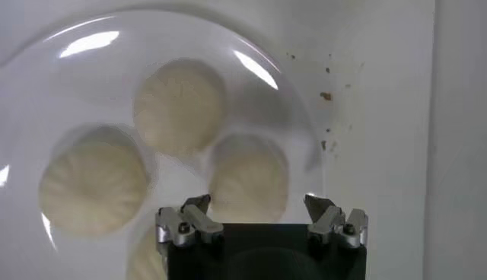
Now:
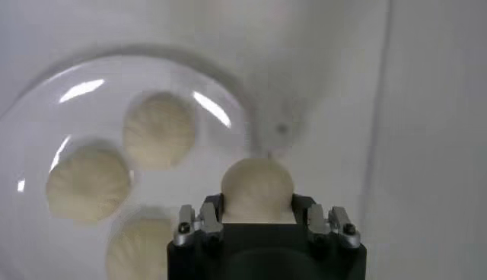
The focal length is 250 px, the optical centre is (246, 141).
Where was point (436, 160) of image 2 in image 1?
out of view
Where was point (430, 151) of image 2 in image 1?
out of view
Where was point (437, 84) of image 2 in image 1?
out of view
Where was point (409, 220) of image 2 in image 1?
out of view
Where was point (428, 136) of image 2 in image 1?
out of view
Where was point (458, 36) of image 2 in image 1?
out of view
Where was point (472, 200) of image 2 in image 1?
out of view
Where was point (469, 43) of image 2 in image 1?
out of view
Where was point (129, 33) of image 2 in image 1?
out of view
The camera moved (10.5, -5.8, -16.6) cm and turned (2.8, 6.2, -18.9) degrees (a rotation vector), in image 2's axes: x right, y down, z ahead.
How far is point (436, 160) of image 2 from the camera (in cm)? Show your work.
Match in image 1: out of view, so can't triangulate
Depth ≈ 29.7 cm
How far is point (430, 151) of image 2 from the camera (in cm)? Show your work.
Match in image 1: out of view, so can't triangulate
Depth ≈ 30.3 cm
